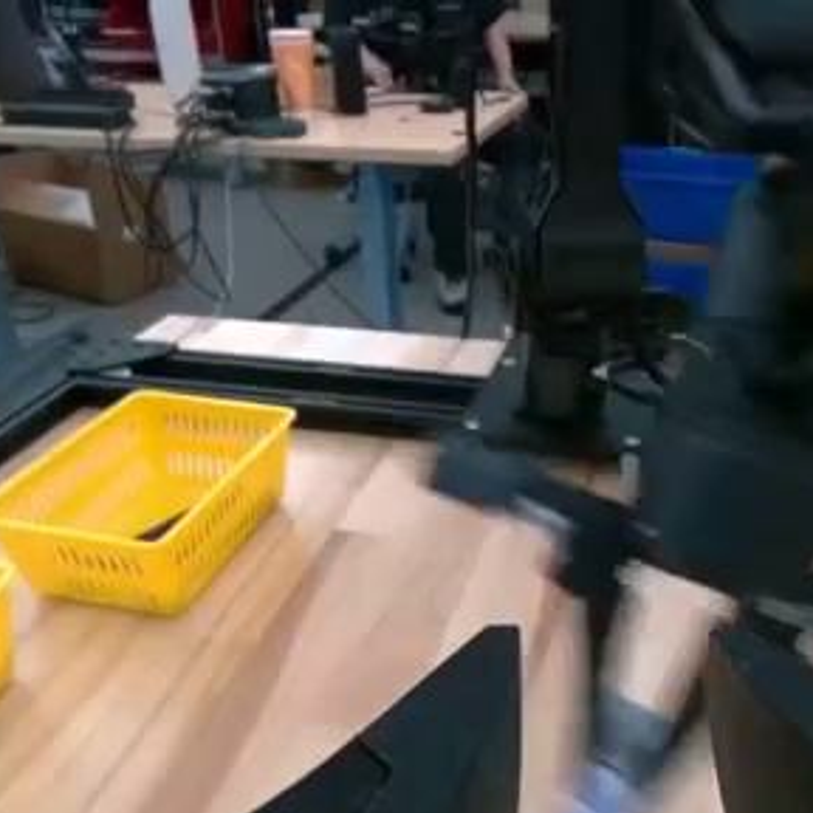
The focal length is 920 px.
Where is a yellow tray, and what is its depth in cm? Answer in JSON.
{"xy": [179, 455], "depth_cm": 58.6}
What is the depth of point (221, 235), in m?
3.444
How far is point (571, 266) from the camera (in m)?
0.551
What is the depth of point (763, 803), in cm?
8.6
